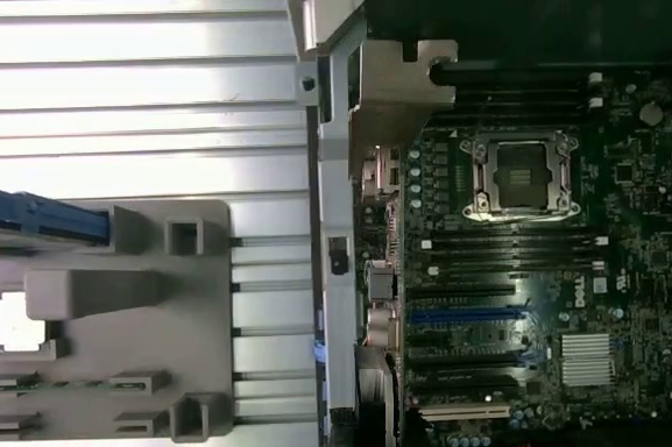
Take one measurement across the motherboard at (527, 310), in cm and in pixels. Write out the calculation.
True size ~ 26.2 cm
Edges: (517, 125), (534, 430)
Apparent size = sqrt((534 - 517)**2 + (430 - 125)**2) = 305 px
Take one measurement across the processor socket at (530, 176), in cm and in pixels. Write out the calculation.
True size ~ 8.2 cm
Edges: (474, 178), (569, 175)
Apparent size = sqrt((569 - 474)**2 + (178 - 175)**2) = 95 px
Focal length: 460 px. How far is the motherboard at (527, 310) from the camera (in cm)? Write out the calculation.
Distance = focal length * true size / apparent size = 460 * 26.2 / 305 = 39.5 cm
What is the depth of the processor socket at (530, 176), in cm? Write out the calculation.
Distance = focal length * true size / apparent size = 460 * 8.2 / 95 = 39.7 cm
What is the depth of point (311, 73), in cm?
25.2
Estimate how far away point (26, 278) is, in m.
0.260
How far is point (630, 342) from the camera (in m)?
0.398
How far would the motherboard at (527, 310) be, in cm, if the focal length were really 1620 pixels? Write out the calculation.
Distance = focal length * true size / apparent size = 1620 * 26.2 / 305 = 139.2 cm
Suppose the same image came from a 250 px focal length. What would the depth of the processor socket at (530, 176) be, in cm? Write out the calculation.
Distance = focal length * true size / apparent size = 250 * 8.2 / 95 = 21.6 cm
